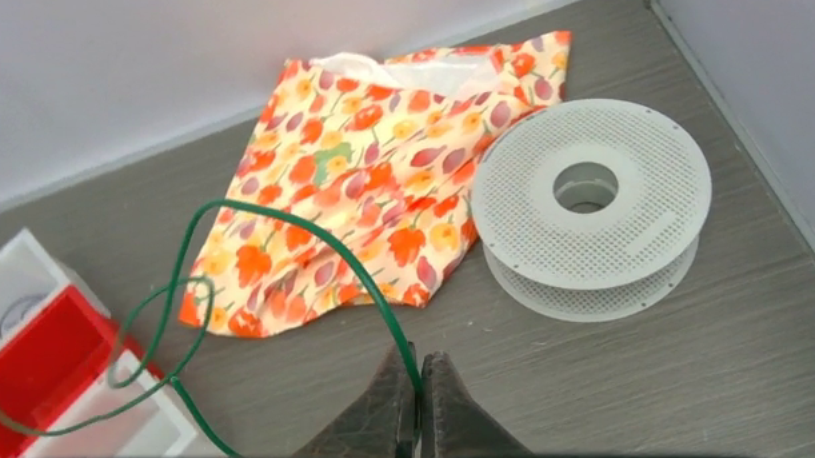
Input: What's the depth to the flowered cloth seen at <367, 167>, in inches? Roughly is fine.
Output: 23 in
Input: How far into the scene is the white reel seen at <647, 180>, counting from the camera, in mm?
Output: 486 mm
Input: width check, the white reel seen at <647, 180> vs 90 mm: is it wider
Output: yes
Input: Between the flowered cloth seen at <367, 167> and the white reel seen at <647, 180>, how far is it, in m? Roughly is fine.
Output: 0.27 m
